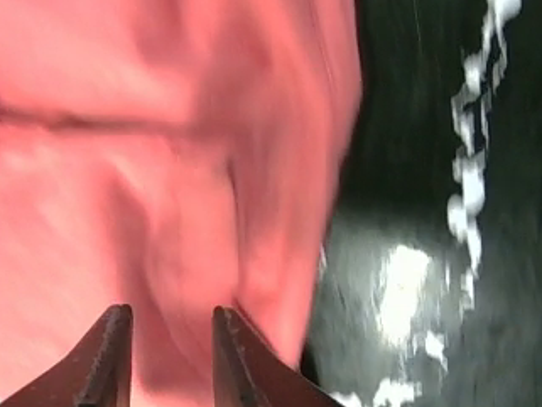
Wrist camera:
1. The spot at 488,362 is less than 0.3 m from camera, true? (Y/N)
Y
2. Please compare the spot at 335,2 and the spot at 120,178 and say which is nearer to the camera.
spot at 335,2
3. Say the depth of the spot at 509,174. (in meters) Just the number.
0.162
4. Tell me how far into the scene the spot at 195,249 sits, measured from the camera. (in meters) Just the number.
0.181
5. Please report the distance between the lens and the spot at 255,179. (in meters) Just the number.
0.171
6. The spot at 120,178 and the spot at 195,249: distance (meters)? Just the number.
0.028
